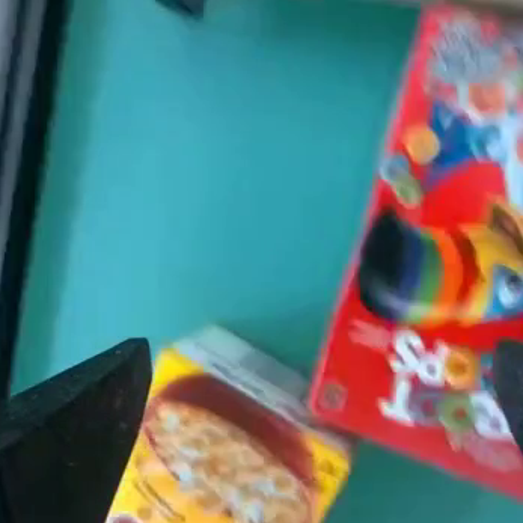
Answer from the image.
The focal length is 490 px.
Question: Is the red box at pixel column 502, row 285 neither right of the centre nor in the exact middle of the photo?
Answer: no

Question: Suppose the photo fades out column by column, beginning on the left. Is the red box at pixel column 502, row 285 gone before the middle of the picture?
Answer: no

